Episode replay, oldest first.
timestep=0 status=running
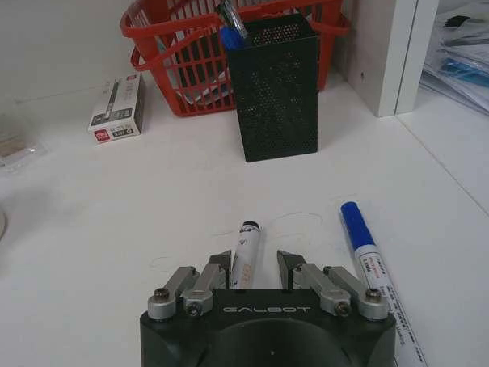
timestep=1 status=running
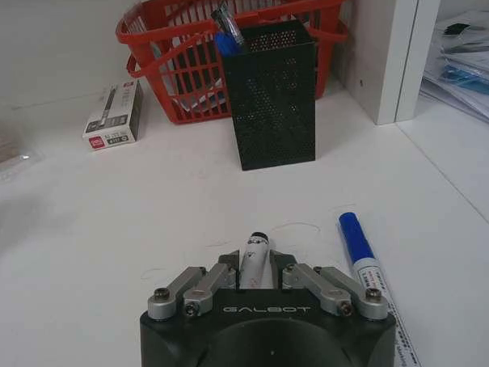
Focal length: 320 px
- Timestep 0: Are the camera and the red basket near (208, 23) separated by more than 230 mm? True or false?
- true
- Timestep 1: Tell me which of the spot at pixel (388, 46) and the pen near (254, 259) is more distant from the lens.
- the spot at pixel (388, 46)
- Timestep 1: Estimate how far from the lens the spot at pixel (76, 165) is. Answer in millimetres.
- 357 mm
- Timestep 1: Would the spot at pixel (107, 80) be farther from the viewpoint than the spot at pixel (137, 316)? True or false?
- true
